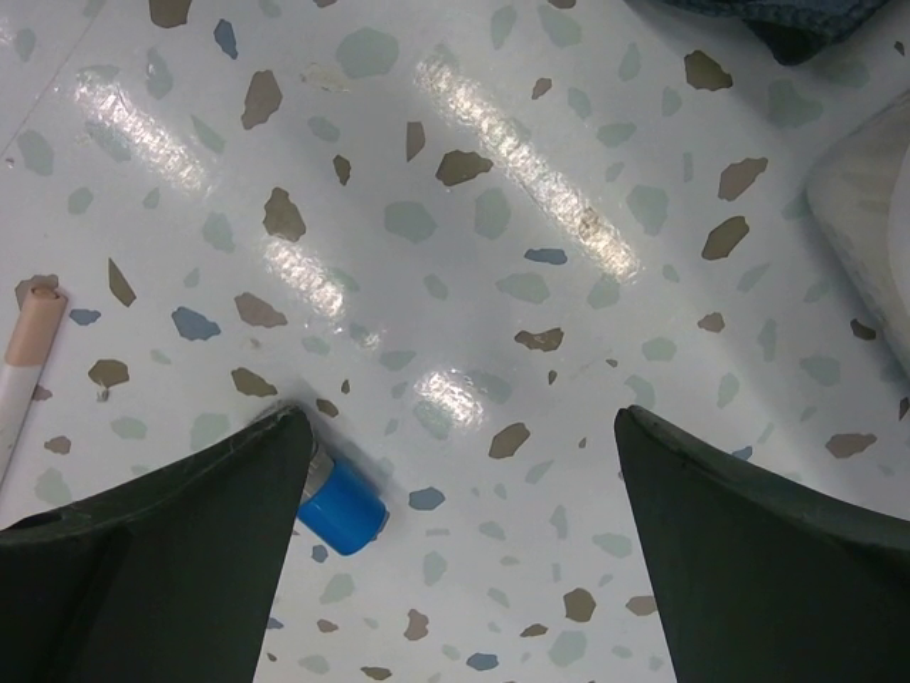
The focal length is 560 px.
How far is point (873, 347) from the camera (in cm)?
23.6
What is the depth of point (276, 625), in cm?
27.0
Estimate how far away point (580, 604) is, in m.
0.274
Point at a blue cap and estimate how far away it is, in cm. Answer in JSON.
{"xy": [343, 512], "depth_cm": 22.2}
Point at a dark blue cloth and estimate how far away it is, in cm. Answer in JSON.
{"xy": [826, 22], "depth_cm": 15.2}
